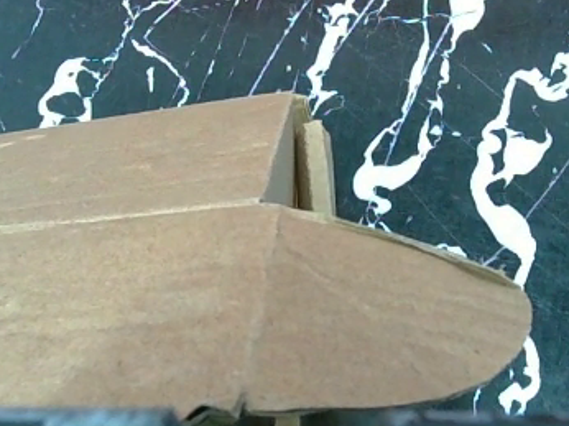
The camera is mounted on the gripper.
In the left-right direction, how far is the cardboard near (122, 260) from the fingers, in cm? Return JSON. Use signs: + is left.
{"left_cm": 2.4}

